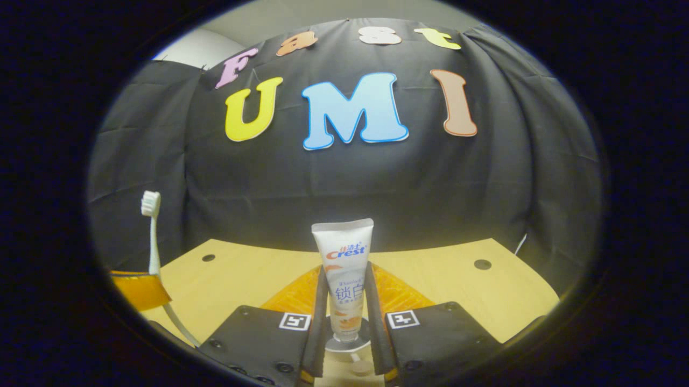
[request] The point at (242,248) and the point at (354,319): which of them is farther from the lens?
[reply] the point at (242,248)
[request] I'm trying to tell which is farther from the camera, the toothpaste at (344,269) or the point at (305,158).
[reply] the point at (305,158)
[request] nearer the camera? the point at (382,316) or the point at (485,149)
[reply] the point at (382,316)
